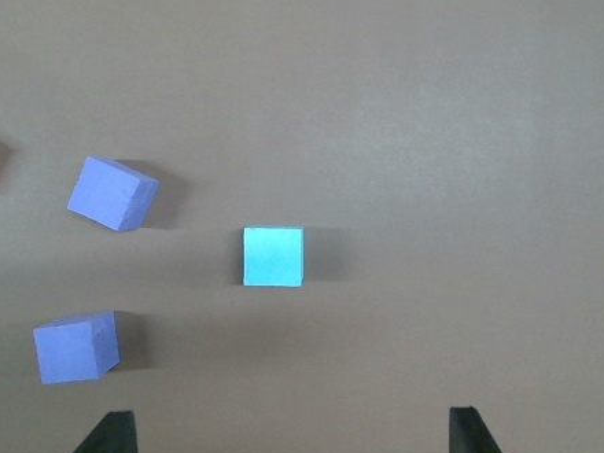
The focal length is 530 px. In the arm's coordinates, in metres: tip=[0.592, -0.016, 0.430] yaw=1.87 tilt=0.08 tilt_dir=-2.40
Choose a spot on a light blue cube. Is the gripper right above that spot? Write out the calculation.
Light blue cube: pixel (272, 254)
Where the gripper would land: (330, 259)
Error right in the picture ≈ -0.058 m
Error up in the picture ≈ 0.012 m
Picture right, in the arm's axes = (cos(yaw), sin(yaw)) = (cos(1.87), sin(1.87)) = (-0.295, 0.956)
Picture up, in the arm's axes = (-sin(yaw), cos(yaw)) = (-0.956, -0.295)
Move = error right × picture right + error up × picture up = -0.058 × (-0.295, 0.956) + 0.012 × (-0.956, -0.295) = (0.006, -0.059) m
New position = tip + move = (0.592, -0.016) + (0.006, -0.059) = (0.598, -0.075) m
Length of the move = √(0.006² + (-0.059)²) = 0.059 m
Lined up (within 0.02 m)? 0.059 ≥ 0.02, so no
